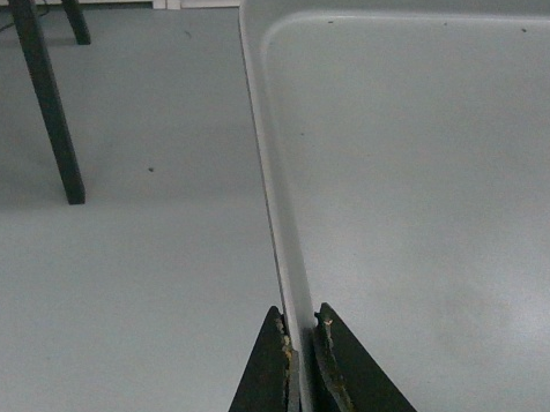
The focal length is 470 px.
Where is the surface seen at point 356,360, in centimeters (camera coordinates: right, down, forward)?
(1.4, 2.7, 7.9)

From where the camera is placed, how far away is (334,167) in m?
0.127

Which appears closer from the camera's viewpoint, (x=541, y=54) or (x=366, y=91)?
(x=366, y=91)

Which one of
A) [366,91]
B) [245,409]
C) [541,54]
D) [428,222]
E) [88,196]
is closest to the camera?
[245,409]

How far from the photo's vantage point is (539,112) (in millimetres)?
160

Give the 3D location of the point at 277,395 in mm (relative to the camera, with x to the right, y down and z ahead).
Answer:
(0, 30, 72)

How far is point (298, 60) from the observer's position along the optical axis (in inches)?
6.02

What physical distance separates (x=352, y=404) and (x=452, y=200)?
7.9 centimetres

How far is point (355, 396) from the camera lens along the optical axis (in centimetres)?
7.2

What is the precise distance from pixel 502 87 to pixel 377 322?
10.1 centimetres

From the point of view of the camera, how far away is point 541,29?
0.188 metres

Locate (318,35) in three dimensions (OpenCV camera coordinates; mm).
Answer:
(14, -58, 160)

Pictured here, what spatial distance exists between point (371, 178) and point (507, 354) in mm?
54

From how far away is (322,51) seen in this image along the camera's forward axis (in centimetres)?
15.6

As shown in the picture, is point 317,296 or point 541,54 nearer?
point 317,296

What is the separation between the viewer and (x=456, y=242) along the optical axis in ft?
0.408

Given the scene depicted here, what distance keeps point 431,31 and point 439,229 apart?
89 millimetres

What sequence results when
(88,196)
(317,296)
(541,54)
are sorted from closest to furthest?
(317,296) → (541,54) → (88,196)

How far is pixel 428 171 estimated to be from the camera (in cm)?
13.4

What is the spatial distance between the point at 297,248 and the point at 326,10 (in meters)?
0.098

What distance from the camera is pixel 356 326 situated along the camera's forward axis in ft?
0.350

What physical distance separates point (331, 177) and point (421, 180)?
0.026 meters

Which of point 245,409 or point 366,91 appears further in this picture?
point 366,91
